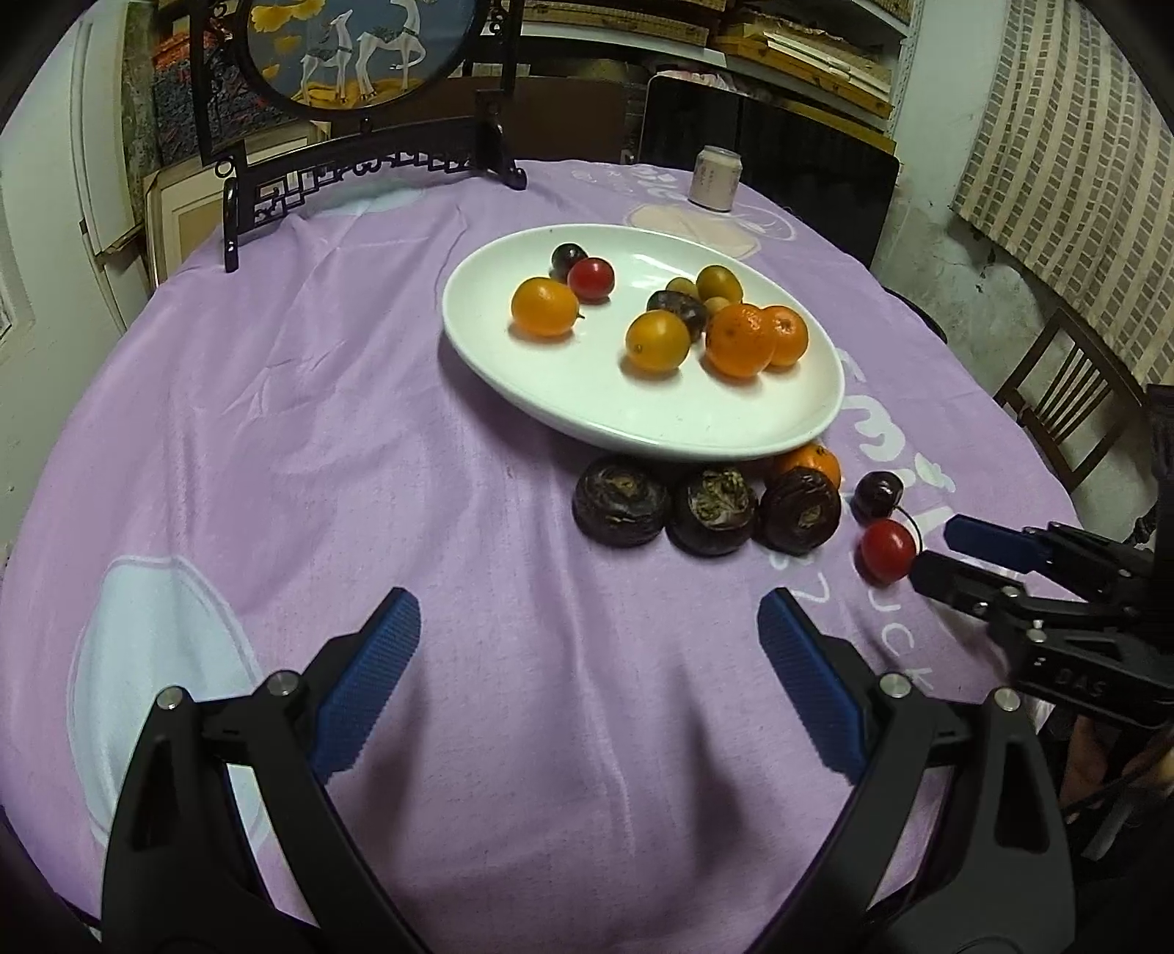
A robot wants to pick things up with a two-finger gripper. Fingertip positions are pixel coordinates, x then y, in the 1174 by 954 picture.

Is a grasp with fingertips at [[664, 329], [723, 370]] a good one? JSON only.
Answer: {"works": false, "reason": "misses"}

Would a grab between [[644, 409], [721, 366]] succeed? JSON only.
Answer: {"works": false, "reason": "slips"}

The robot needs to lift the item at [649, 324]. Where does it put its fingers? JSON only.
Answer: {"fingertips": [[605, 349], [701, 376]]}

